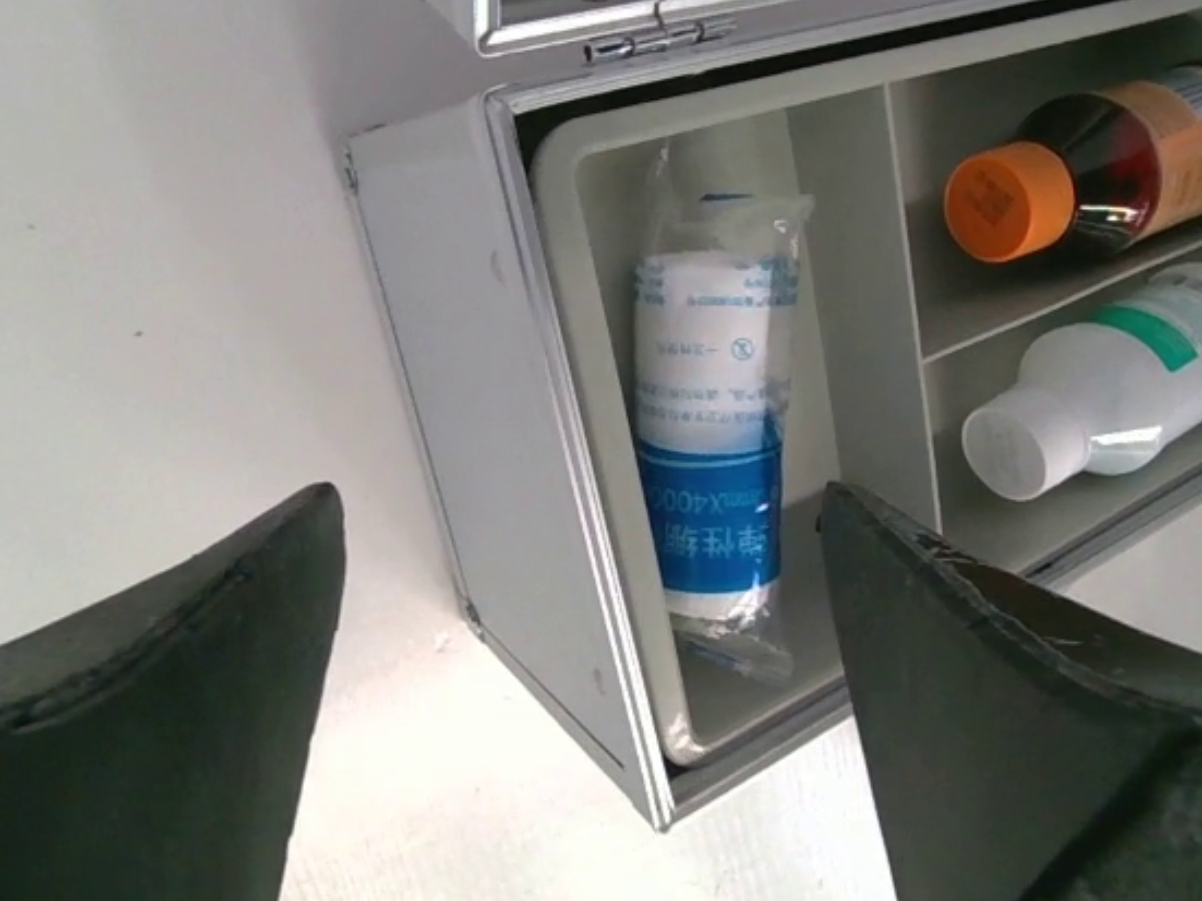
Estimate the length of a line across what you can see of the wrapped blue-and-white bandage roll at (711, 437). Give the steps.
Actual span ~ 10.5 cm
Edge pixels: (702, 653), (723, 197)
Span in pixels = sqrt((723 - 702)**2 + (653 - 197)**2) = 456 px
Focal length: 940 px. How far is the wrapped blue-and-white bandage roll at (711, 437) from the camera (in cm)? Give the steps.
Depth = focal length * actual span / span in pixels = 940 * 10.5 / 456 = 21.6 cm
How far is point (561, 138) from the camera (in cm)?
17.5
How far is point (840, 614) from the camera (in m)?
0.139
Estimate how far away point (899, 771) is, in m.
0.113
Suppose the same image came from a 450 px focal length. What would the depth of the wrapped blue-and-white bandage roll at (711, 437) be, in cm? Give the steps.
Depth = focal length * actual span / span in pixels = 450 * 10.5 / 456 = 10.4 cm
